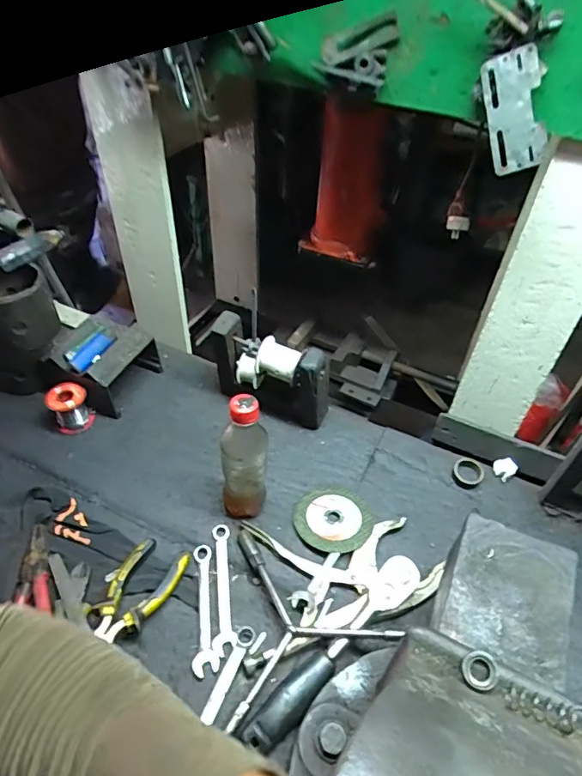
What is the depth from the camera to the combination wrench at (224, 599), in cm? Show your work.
Edges: (223, 524), (223, 657)
True span parallel to the image plane ≈ 15.0 cm
Apparent span = 657 − 524 = 133 px
Focal length ≈ 490 px
Distance from the camera = focal length × true span / apparent span = 490 × 15.0 / 133 = 55.3 cm
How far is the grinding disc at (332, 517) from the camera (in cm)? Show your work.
Edges: (292, 520), (373, 520)
True span parallel to the image plane ≈ 10.3 cm
Apparent span = 373 − 292 = 81 px
Distance from the camera = focal length × true span / apparent span = 490 × 10.3 / 81 = 62.3 cm
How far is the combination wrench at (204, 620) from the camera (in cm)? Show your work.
Edges: (203, 544), (203, 679)
True span parallel to the image plane ≈ 15.0 cm
Apparent span = 679 − 544 = 135 px
Distance from the camera = focal length × true span / apparent span = 490 × 15.0 / 135 = 54.4 cm
